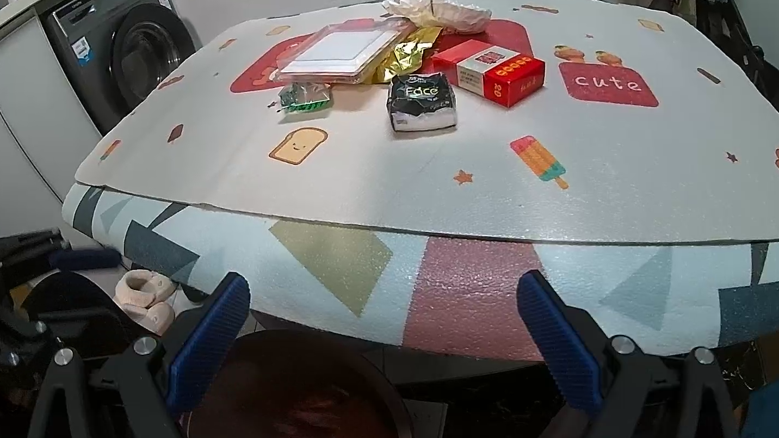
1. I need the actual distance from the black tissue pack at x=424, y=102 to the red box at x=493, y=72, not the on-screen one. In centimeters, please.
Roughly 6.4 centimeters in a straight line.
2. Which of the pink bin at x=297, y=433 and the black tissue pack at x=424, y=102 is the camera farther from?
The pink bin is more distant.
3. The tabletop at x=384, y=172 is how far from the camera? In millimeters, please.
About 227 millimeters from the camera.
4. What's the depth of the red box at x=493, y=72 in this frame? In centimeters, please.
The red box at x=493, y=72 sits about 25.0 centimeters away.
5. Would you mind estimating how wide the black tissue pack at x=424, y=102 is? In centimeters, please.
Roughly 5.2 centimeters.
